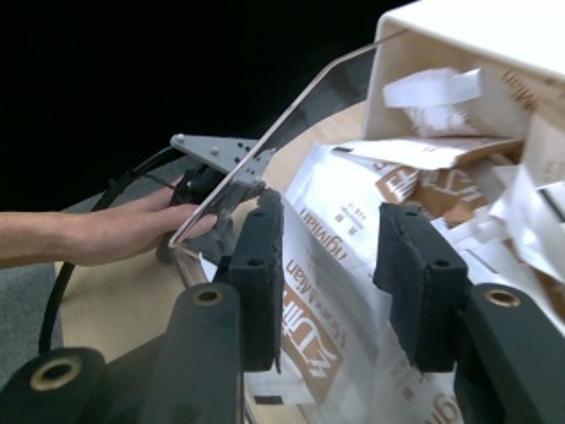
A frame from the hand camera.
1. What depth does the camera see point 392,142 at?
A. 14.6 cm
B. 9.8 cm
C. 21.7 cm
A.
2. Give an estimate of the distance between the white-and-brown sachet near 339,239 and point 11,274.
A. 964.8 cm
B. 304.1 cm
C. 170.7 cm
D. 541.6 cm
C.
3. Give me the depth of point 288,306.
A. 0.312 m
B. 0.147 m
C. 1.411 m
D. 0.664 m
B.
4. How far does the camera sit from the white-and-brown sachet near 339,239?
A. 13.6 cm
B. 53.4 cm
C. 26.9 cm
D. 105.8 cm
A.
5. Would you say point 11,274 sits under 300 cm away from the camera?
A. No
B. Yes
B.
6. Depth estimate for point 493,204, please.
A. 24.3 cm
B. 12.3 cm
B.
